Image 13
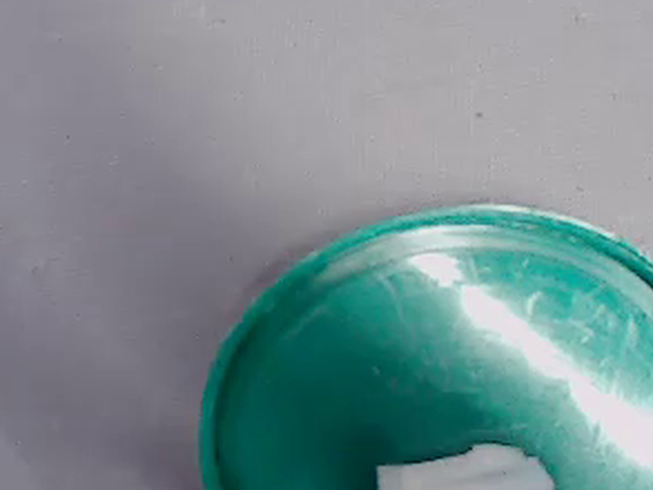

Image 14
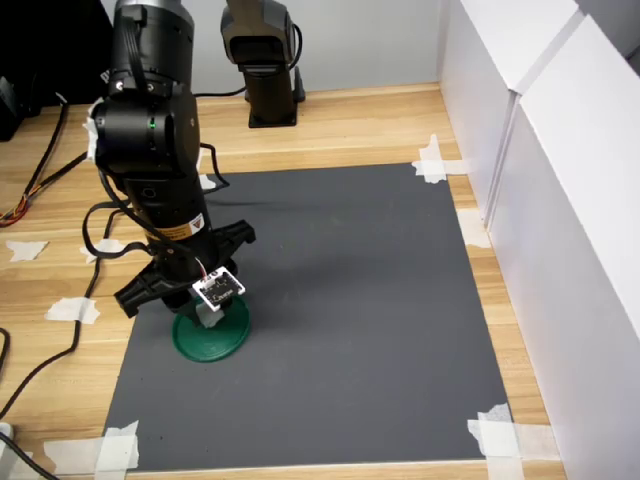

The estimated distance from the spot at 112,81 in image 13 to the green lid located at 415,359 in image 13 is 6.6cm.
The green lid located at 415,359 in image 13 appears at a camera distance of 8.9cm.
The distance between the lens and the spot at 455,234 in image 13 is 8.6cm.
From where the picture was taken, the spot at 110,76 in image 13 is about 9.5cm away.
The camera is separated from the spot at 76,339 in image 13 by 9.8cm.
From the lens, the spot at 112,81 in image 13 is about 9.5cm away.
